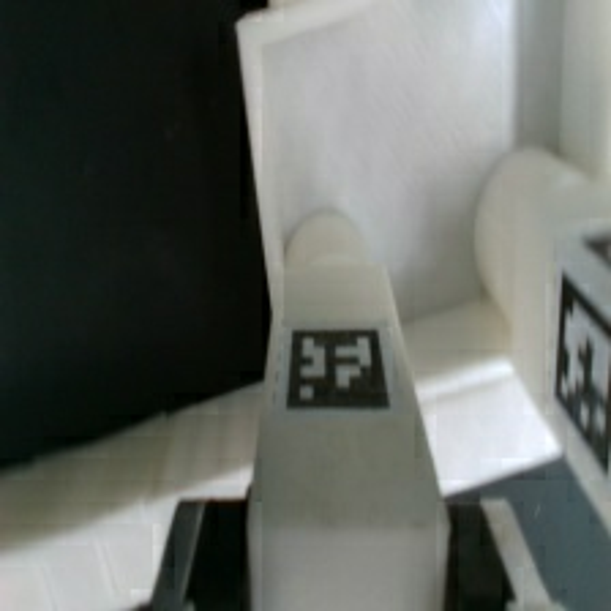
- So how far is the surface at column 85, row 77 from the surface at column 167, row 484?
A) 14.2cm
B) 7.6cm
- B
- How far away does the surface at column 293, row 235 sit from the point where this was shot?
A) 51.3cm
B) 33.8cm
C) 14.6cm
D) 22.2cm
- C
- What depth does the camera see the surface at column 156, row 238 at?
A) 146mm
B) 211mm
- A
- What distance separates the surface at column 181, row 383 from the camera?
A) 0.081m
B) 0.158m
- B
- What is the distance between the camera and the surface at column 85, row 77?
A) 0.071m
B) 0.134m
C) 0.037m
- B
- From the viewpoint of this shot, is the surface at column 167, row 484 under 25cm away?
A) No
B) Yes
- B
